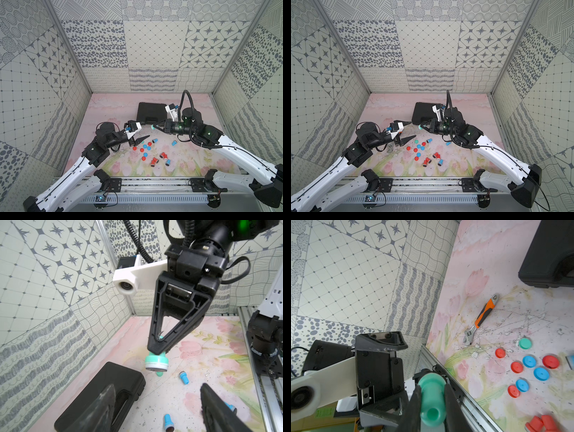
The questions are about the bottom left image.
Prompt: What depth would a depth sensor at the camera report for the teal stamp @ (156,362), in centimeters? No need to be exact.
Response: Somewhere near 12 cm.

